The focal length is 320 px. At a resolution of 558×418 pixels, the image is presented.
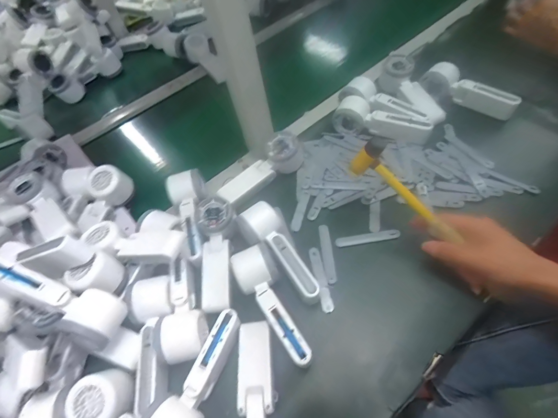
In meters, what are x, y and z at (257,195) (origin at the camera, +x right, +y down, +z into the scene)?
(-0.035, -0.023, 0.530)

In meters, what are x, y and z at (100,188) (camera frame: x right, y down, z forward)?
(-0.287, -0.033, 0.515)

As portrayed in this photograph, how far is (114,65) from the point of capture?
823mm

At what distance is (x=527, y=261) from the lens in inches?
14.31

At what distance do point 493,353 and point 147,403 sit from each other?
0.448 m

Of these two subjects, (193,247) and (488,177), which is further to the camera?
(488,177)

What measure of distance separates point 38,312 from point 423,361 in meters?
0.460

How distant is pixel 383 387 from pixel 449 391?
181mm

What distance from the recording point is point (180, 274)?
1.434 ft

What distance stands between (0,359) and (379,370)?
46.0 cm

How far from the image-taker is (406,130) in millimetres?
553

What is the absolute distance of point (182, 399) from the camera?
35.9 cm

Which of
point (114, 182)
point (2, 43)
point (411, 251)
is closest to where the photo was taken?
point (411, 251)

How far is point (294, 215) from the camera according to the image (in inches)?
20.28

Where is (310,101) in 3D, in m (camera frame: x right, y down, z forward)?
(0.179, -0.607, 1.804)

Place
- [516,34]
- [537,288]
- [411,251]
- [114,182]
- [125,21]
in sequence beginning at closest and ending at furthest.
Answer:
[537,288]
[411,251]
[114,182]
[516,34]
[125,21]

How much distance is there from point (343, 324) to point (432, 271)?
0.146 m

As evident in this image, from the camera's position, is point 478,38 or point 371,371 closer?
point 371,371

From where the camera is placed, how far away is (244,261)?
1.426 feet

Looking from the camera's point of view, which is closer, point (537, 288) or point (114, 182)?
point (537, 288)

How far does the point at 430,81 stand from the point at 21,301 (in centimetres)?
71.2

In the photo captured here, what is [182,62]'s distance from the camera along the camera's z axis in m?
0.863

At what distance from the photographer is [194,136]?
946 millimetres
